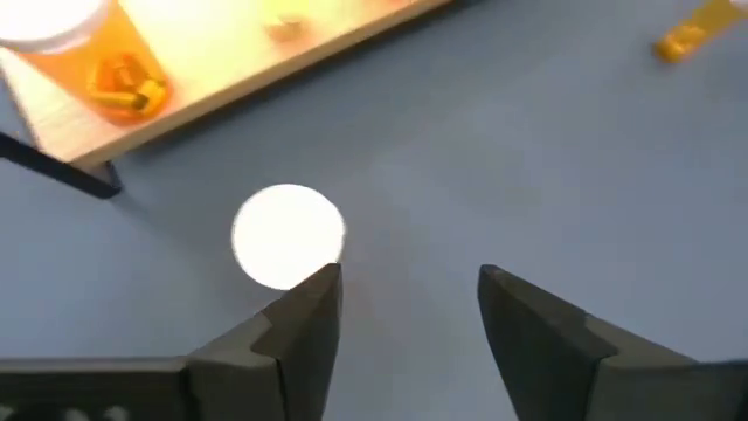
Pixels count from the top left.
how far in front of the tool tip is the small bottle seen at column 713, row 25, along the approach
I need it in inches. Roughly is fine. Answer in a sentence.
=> In the pointing direction, the distance still to close between the jaws and the small bottle seen at column 713, row 25 is 7 inches.
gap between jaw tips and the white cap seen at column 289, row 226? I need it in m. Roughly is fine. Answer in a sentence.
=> From the fingertips, the distance to the white cap seen at column 289, row 226 comes to 0.07 metres.
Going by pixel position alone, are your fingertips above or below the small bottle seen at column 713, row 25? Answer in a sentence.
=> In the image, the fingertips are below the small bottle seen at column 713, row 25.
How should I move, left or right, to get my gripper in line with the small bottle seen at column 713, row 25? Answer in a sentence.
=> Horizontally, the small bottle seen at column 713, row 25 is offset from the gripper to the right.
